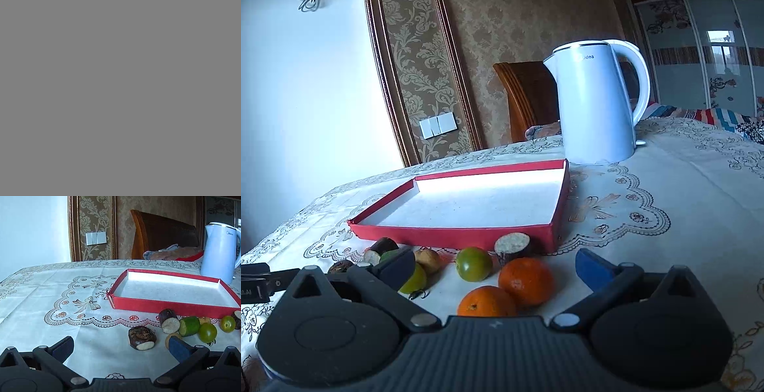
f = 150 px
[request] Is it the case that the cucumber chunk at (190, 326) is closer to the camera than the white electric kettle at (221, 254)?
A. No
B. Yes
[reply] B. Yes
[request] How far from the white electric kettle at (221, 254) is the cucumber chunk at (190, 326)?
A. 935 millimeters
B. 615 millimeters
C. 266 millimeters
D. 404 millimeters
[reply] D. 404 millimeters
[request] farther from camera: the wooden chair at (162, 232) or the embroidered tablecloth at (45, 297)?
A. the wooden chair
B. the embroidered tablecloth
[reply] A. the wooden chair
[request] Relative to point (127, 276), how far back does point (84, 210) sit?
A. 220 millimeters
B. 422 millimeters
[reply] B. 422 millimeters
